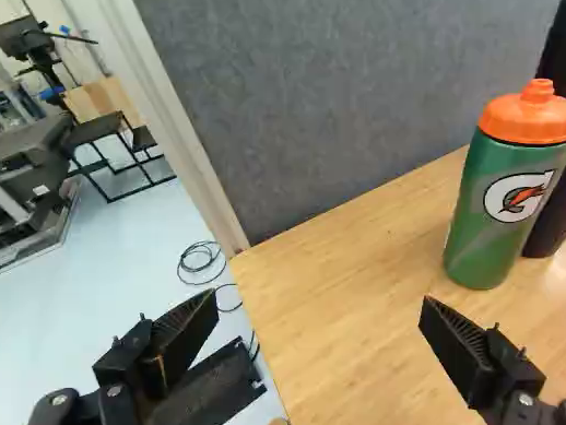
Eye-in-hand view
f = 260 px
Measure longest side of the green bottle. No need to be exact.

22 centimetres

Need depth of the green bottle from the camera. No need to be exact.

20 centimetres

